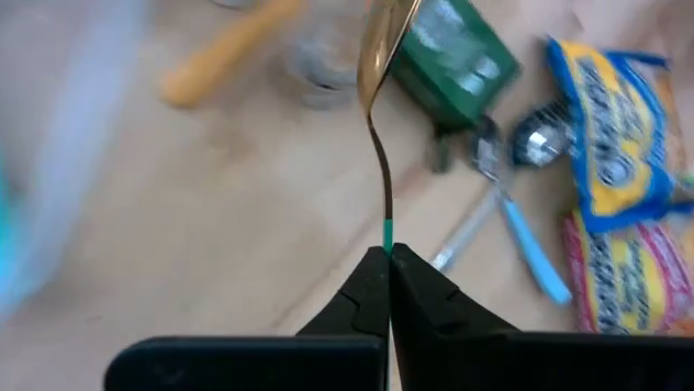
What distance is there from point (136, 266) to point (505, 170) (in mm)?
248

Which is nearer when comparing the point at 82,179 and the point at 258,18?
the point at 82,179

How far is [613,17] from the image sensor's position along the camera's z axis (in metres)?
0.297

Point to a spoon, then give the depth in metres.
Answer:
(384, 165), 0.231 metres

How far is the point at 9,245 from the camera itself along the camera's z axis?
0.171 metres

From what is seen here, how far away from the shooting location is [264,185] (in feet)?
0.692

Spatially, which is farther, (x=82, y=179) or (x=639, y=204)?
(x=639, y=204)

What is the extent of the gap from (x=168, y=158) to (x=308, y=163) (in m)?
0.078

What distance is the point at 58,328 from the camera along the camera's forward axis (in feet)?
0.593

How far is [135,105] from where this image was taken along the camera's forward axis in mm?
190

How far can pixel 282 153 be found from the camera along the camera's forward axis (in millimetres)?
214

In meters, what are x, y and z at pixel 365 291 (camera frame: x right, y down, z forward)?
(0.004, 0.020, 0.074)

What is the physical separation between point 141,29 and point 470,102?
0.190 metres

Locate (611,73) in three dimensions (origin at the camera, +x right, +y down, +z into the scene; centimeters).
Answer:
(18.7, -8.7, 24.8)

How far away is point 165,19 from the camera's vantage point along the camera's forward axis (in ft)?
0.636

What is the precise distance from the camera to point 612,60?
0.255 metres

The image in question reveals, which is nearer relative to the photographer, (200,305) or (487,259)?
(200,305)

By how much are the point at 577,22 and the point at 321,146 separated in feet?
0.785
